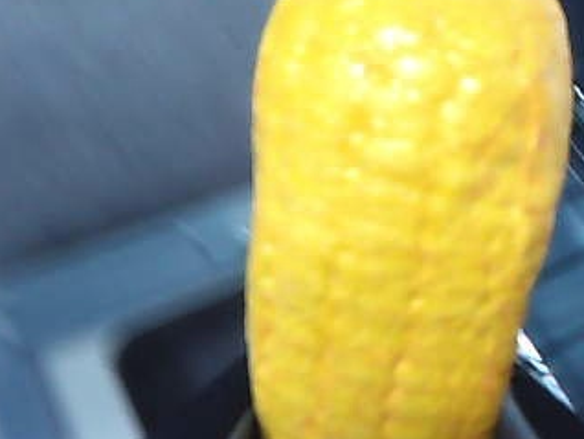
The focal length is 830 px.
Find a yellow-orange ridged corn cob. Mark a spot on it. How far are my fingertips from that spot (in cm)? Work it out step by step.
Where the fingertips would meet: pixel (377, 368), depth ≈ 13.4 cm
Yellow-orange ridged corn cob: pixel (401, 269), depth ≈ 8.5 cm
Forward = object depth − fingertip depth = 8.5 − 13.4 = -4.9 cm
Right of the fingertips ≈ 0.2 cm
Down from the fingertips ≈ -2.0 cm
Straight-line distance = √(forward² + right² + down²) = √((-4.9)² + 0.2² + (-2.0)²) = 5.3 cm
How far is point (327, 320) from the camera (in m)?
0.09
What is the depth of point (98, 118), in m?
0.37
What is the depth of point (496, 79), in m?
0.08
